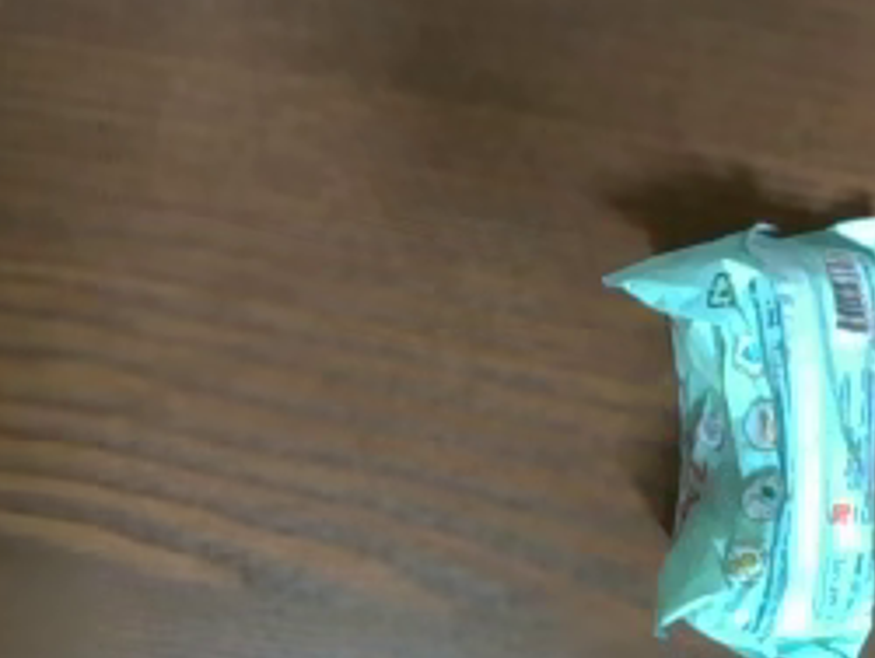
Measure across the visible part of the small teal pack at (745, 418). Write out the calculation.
Real span: about 10.6 cm
Edges: (745, 236), (745, 656)
Apparent span = 656 - 236 = 420 px
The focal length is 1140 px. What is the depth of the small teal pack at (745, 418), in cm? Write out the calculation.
Distance from the camera = focal length * real span / apparent span = 1140 * 10.6 / 420 = 28.8 cm
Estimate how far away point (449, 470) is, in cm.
31.7
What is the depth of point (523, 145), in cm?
32.3
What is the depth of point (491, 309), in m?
0.320
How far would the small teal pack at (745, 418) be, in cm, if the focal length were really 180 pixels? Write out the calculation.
Distance from the camera = focal length * real span / apparent span = 180 * 10.6 / 420 = 4.5 cm
